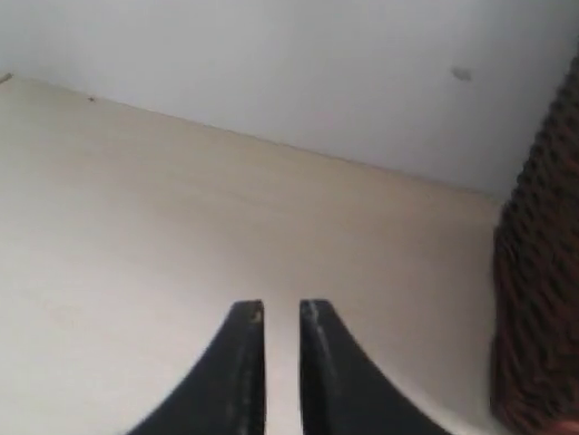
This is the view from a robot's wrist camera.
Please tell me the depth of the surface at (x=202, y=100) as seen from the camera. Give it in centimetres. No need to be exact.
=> 60
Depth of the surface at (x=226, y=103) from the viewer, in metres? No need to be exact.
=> 0.59
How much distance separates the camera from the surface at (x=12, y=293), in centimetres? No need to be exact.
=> 42
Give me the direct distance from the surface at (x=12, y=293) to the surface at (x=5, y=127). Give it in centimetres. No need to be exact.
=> 24
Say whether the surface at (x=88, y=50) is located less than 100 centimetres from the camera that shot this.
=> Yes.
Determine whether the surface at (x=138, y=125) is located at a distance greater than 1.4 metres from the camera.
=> No.
